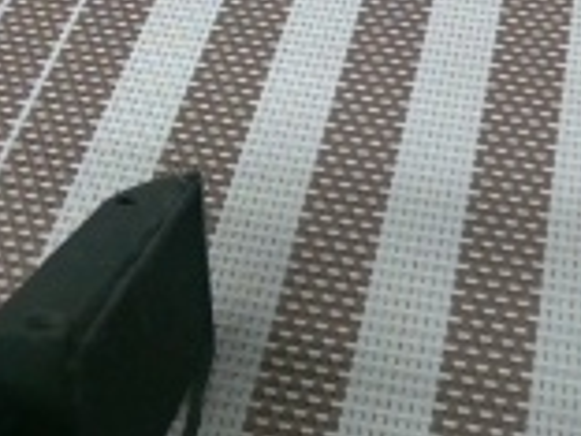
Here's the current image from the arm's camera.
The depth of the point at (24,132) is 12.8 cm.
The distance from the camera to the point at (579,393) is 9.8 cm.
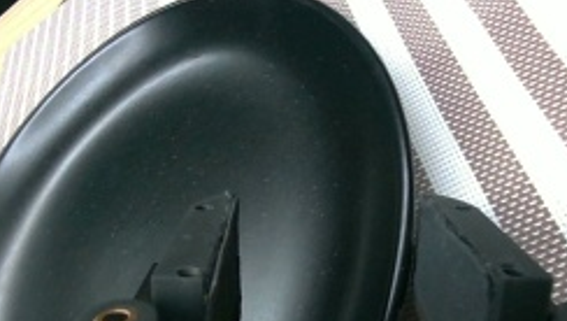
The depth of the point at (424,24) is 17.3 cm.
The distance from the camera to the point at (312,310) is 12.1 cm.
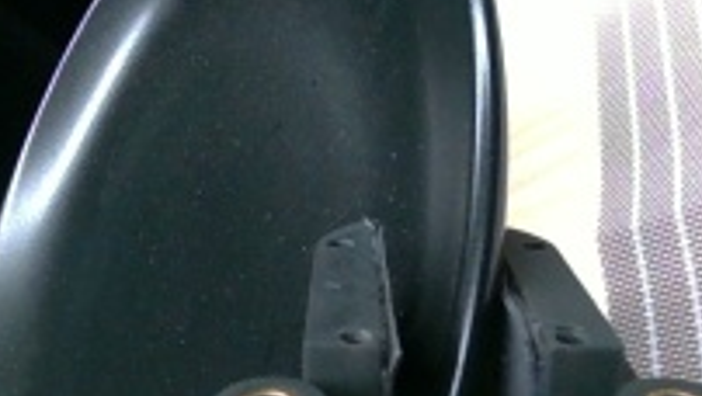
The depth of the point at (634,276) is 21.3 cm.
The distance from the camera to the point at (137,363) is 19.5 cm.
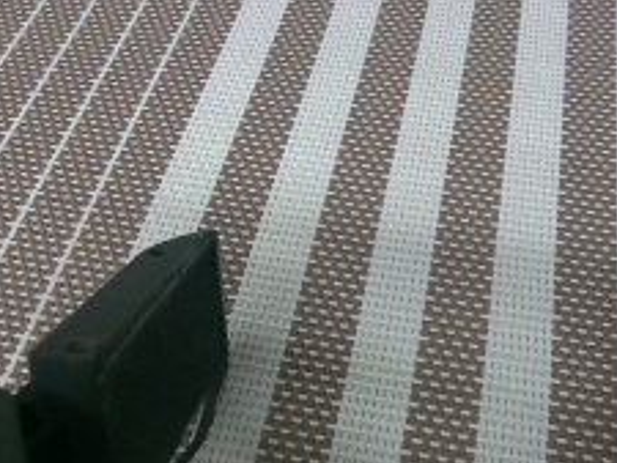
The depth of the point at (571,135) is 11.9 cm.
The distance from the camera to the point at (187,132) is 13.2 cm.
